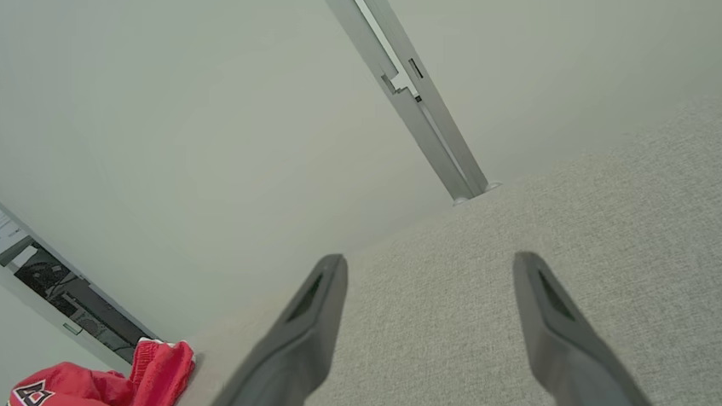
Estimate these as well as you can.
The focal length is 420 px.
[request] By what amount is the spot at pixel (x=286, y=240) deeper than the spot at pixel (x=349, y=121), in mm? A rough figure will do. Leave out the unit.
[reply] 175
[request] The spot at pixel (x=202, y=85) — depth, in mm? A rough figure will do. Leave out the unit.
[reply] 817
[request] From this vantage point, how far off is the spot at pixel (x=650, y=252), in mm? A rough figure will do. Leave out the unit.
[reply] 246
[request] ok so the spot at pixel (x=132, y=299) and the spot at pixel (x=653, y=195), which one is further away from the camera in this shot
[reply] spot at pixel (x=132, y=299)
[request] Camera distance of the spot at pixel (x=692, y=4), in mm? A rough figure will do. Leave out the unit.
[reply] 554
